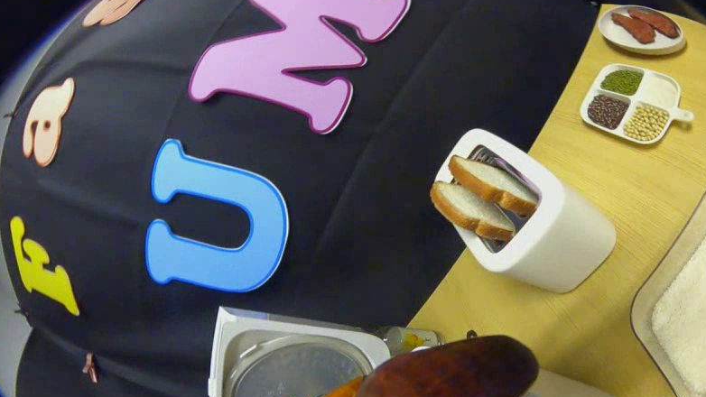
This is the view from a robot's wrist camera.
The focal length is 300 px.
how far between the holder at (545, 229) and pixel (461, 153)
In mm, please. 190 mm
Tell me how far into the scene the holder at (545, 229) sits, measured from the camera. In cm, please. 21.0 cm
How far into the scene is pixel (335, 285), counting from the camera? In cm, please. 56.3 cm
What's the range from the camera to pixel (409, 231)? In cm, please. 56.7 cm
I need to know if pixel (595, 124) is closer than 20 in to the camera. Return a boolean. true
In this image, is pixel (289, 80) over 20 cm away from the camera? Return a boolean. true
